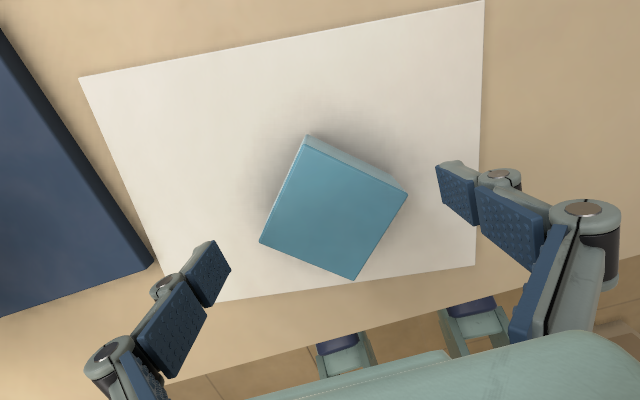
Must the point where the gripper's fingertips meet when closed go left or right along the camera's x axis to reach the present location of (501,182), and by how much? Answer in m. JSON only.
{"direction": "right", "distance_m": 0.071}

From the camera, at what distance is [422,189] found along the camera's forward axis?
241 mm

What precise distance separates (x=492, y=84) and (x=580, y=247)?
179 millimetres

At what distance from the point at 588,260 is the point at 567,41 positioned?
214 mm

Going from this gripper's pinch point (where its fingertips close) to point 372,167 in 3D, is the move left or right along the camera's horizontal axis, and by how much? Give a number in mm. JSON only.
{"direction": "right", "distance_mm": 38}

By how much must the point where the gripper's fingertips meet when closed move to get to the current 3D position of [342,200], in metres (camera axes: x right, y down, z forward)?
(0.012, -0.013, 0.020)

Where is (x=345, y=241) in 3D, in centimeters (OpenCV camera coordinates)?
(1.8, 3.0, 20.1)

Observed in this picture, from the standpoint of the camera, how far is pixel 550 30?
0.660 feet

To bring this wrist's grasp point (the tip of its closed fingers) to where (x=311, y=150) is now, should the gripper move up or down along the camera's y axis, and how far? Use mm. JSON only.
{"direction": "up", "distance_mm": 45}

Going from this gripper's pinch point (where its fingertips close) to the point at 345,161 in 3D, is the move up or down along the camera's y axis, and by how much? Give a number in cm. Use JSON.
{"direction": "up", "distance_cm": 3.9}

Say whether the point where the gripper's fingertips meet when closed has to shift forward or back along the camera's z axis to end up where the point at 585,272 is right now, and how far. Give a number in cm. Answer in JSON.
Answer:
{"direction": "back", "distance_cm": 9.7}

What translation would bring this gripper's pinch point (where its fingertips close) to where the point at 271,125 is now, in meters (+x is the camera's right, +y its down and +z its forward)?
(-0.042, -0.072, 0.050)

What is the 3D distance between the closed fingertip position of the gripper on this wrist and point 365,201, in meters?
0.036

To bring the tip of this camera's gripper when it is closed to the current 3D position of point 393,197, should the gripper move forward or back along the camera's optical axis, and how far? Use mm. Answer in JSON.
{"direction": "forward", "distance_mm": 20}

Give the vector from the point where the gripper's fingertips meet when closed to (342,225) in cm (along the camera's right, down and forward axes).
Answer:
(1.2, 0.5, 2.7)

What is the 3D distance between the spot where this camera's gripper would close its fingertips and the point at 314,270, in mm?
114

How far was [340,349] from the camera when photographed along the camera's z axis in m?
0.512

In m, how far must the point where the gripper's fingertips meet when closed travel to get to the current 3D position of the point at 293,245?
0.044

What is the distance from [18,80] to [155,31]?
0.102 metres

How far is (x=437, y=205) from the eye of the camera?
0.246m
